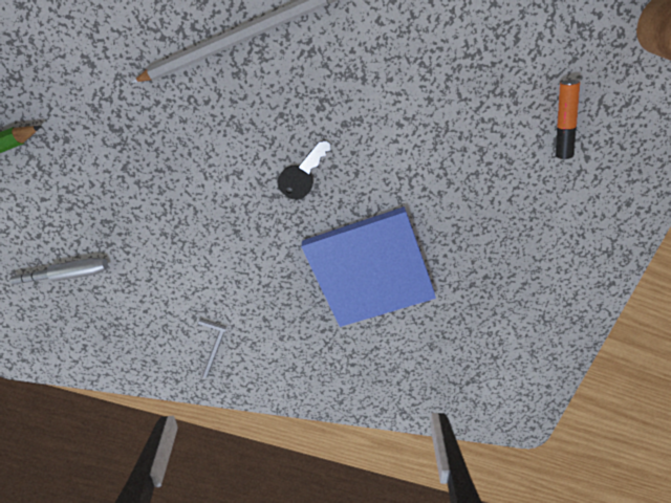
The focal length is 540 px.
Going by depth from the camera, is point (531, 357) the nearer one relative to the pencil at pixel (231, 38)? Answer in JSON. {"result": false}
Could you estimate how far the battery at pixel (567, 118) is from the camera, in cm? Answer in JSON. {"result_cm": 30.5}
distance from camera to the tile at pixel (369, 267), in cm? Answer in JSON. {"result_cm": 36.0}
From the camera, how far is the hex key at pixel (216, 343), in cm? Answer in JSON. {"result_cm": 39.9}
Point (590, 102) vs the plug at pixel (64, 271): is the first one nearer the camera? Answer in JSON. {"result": true}
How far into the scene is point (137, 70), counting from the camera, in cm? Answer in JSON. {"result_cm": 30.3}
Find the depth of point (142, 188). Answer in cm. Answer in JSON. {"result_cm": 33.9}
